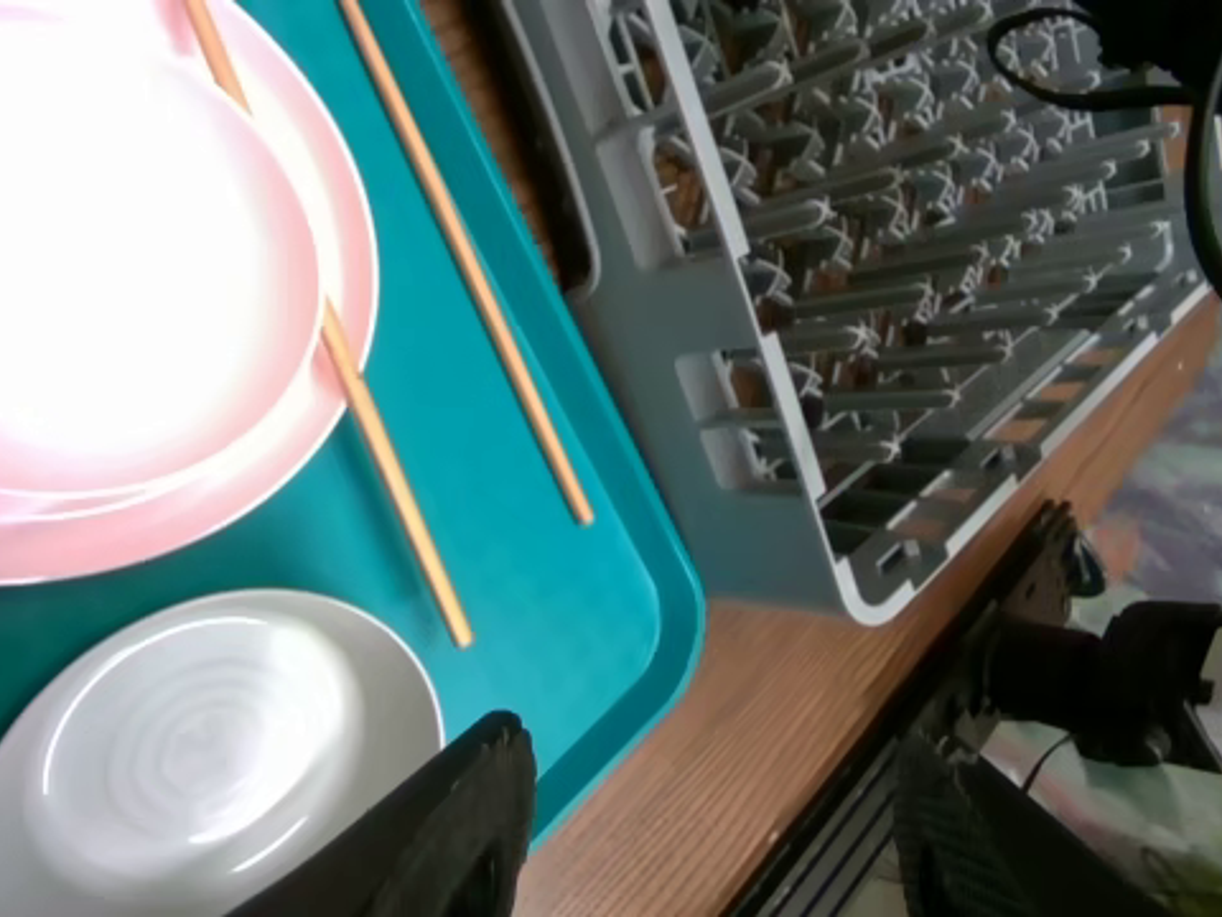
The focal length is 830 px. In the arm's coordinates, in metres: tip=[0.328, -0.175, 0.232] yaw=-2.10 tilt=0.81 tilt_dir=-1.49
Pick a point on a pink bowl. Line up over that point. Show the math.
Pink bowl: at (113, 271)
Where the gripper would land: (249, 543)
Error right in the picture ≈ -0.038 m
Error up in the picture ≈ 0.084 m
Picture right, in the arm's axes = (cos(yaw), sin(yaw)) = (cos(-2.10), sin(-2.10)) = (-0.505, -0.863)
Picture up, in the arm's axes = (-sin(yaw), cos(yaw)) = (0.863, -0.505)
Move = error right × picture right + error up × picture up = -0.038 × (-0.505, -0.863) + 0.084 × (0.863, -0.505) = (0.092, -0.010) m
New position = tip + move = (0.328, -0.175) + (0.092, -0.010) = (0.420, -0.185) m
Distance to move = √(0.092² + (-0.010)²) = 0.093 m
Lined up already (within 0.02 m)? 0.093 ≥ 0.02, so no
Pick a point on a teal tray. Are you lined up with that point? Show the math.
Teal tray: at (581, 597)
Where the gripper would land: (249, 543)
Error right in the picture ≈ 0.129 m
Error up in the picture ≈ -0.033 m
Picture right, in the arm's axes = (cos(yaw), sin(yaw)) = (cos(-2.10), sin(-2.10)) = (-0.505, -0.863)
Picture up, in the arm's axes = (-sin(yaw), cos(yaw)) = (0.863, -0.505)
Move = error right × picture right + error up × picture up = 0.129 × (-0.505, -0.863) + (-0.033) × (0.863, -0.505) = (-0.094, -0.095) m
New position = tip + move = (0.328, -0.175) + (-0.094, -0.095) = (0.234, -0.270) m
Distance to move = √((-0.094)² + (-0.095)²) = 0.134 m
Lined up (within 0.02 m)? 0.134 ≥ 0.02, so no
